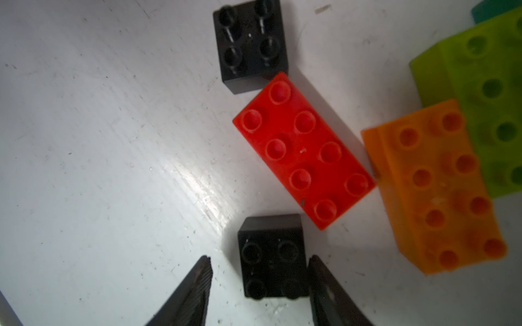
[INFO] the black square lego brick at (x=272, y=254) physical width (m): 0.031
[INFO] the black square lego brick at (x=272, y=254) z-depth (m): 0.090
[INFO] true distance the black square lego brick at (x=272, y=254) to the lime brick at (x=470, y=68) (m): 0.109
